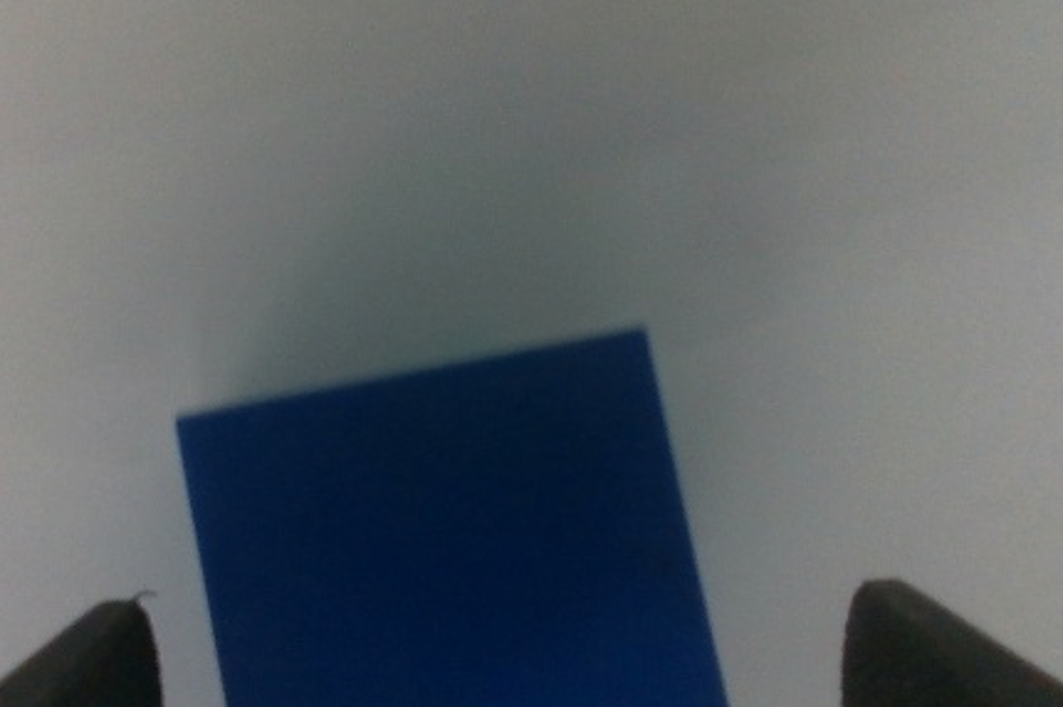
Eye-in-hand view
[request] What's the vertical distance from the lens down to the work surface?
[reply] 0.165m
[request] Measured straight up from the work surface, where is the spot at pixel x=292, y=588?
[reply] 0.025m
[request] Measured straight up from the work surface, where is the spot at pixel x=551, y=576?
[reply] 0.024m
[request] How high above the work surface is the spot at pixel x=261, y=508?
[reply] 0.024m
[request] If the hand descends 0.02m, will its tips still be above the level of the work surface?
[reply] yes
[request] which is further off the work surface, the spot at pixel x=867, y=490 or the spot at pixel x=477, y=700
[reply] the spot at pixel x=477, y=700
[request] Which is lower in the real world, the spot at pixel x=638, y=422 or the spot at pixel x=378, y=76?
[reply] the spot at pixel x=378, y=76
